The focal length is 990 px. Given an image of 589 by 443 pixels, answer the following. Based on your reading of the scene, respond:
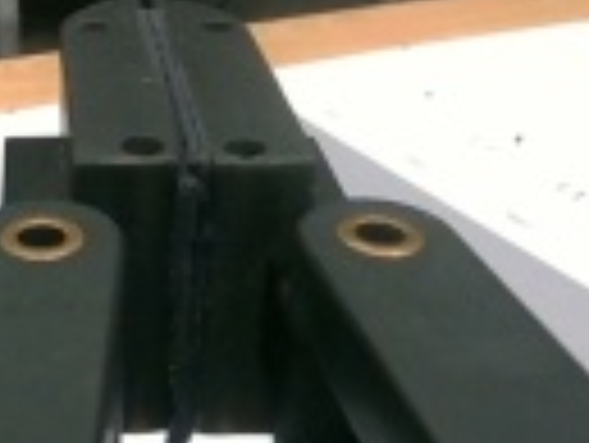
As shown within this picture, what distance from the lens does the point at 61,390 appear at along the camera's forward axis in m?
0.06

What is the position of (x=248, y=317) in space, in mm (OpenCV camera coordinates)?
(-5, 9, 94)

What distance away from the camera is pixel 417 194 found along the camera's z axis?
0.35 m

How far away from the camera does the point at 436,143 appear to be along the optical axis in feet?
1.24

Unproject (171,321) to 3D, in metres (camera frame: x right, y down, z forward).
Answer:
(-0.012, 0.009, 0.094)

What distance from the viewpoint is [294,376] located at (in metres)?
0.09

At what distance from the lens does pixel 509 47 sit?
531 millimetres

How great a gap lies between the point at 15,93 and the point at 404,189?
23.4cm

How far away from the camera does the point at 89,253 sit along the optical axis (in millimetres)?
75

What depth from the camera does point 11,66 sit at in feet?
1.72

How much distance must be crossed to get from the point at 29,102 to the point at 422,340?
448mm

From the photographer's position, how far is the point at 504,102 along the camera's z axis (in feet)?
1.57

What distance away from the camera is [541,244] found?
0.33 m

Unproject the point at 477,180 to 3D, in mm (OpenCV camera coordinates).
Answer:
(60, -15, 358)

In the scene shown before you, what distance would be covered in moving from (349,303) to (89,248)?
0.064 feet
